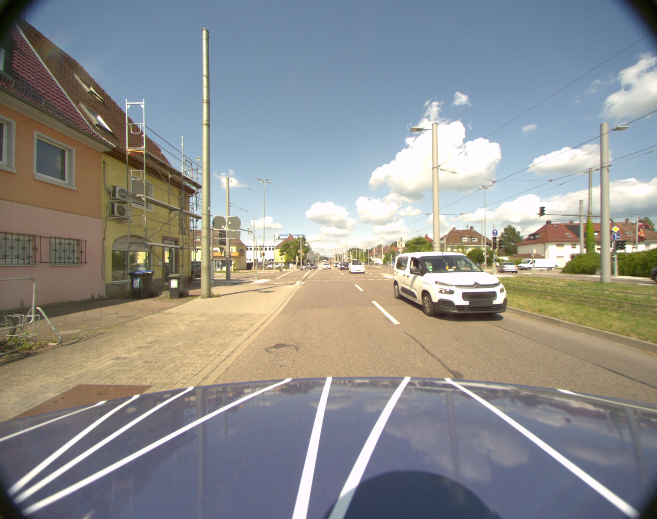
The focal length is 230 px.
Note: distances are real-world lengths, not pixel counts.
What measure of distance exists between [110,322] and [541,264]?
58824mm

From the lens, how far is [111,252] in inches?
391

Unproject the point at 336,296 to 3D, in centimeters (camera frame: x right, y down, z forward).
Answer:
(33, 159, 1080)

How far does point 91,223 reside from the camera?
8.95 metres

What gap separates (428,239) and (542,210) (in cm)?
5727

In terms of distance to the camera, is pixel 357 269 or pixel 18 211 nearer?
pixel 18 211

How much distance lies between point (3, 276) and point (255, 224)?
49.3 meters

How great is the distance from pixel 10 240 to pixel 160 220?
6089 mm

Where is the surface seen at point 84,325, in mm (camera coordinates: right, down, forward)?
(-6106, 1566, 5729)

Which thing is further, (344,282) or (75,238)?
(344,282)

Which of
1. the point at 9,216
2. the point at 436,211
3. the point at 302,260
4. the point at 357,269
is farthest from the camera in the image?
the point at 302,260

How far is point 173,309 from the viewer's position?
25.5 feet

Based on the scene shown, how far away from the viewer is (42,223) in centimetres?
742

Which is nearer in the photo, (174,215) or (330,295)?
(330,295)

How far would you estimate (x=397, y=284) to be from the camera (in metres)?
8.61

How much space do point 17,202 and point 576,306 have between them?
17.4m

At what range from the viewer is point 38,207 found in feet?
24.2

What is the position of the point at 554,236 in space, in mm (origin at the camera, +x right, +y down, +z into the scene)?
(52016, -5978, 53470)

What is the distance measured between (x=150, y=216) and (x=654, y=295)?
22593mm

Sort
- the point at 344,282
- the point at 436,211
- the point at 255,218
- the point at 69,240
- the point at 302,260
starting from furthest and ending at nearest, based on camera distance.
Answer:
1. the point at 302,260
2. the point at 255,218
3. the point at 344,282
4. the point at 436,211
5. the point at 69,240

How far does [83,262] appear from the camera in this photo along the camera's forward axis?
8620 millimetres

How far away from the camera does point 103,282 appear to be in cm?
933

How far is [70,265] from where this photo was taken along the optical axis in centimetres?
833
